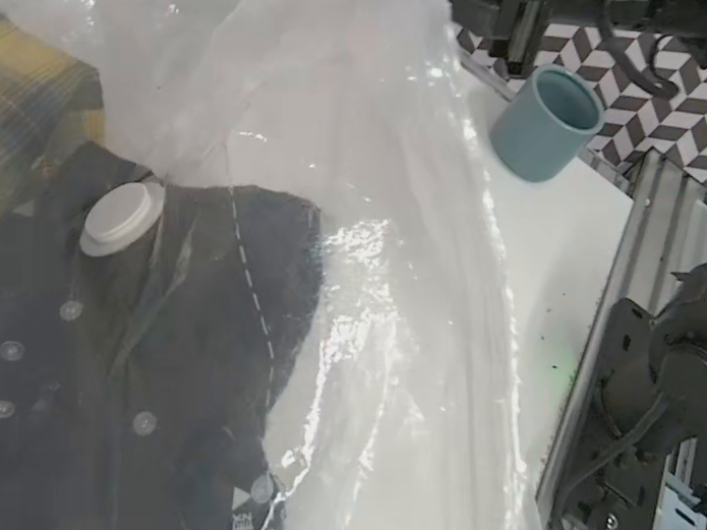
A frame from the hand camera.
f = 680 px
what's the real distance the spot at (649, 364) to the spot at (606, 240)
Give it in cm.
Answer: Approximately 17.7cm
Range to the spot at (606, 240), in cm?
Answer: Approximately 63.6cm
Tell me whether the spot at (570, 15) is closer to the camera than the spot at (608, 474). Return a boolean.
Answer: True
